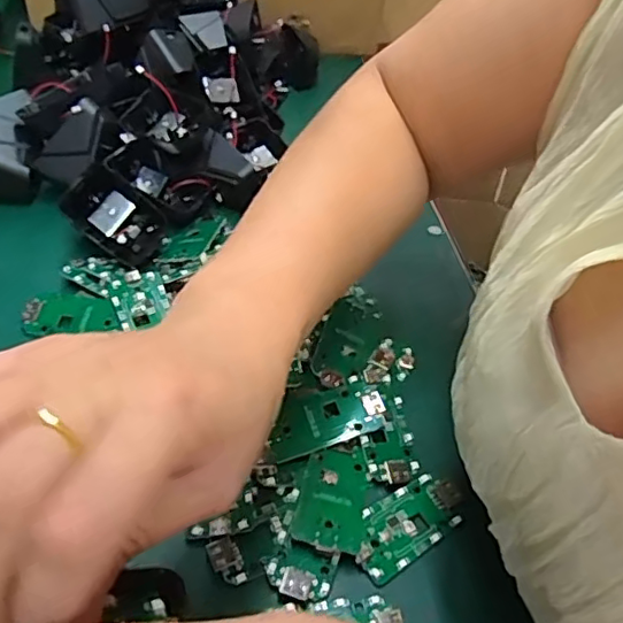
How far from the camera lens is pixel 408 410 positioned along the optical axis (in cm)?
35.5

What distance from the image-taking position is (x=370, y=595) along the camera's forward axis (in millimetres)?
284

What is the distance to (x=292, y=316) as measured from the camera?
0.24m

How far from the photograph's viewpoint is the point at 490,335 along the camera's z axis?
8.39 inches

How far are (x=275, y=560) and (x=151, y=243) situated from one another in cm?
23.7

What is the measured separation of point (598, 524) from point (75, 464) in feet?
0.46

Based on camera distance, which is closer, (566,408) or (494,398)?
(566,408)

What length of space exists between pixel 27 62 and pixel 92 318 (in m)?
0.27

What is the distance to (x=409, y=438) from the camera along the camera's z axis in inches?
13.45

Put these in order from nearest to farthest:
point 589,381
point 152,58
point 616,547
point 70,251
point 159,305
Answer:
1. point 616,547
2. point 589,381
3. point 159,305
4. point 70,251
5. point 152,58

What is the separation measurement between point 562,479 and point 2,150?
0.42 meters

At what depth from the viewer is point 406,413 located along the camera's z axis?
0.35 m

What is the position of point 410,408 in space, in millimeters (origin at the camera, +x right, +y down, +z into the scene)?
(55, 54, 357)

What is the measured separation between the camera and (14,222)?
1.461 ft

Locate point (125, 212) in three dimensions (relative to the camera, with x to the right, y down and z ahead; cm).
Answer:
(-12.7, -6.8, 43.8)

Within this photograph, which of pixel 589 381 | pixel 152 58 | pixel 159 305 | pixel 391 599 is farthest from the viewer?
pixel 152 58

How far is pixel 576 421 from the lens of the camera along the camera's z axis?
0.608 ft

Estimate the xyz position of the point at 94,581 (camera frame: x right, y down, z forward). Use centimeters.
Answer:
(-5.0, 6.2, 14.7)

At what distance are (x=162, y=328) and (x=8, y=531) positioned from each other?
0.288 ft

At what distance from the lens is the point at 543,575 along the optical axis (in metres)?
0.20

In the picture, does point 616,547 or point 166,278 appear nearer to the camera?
point 616,547

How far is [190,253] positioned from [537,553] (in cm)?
29.0

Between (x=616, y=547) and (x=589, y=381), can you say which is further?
(x=589, y=381)
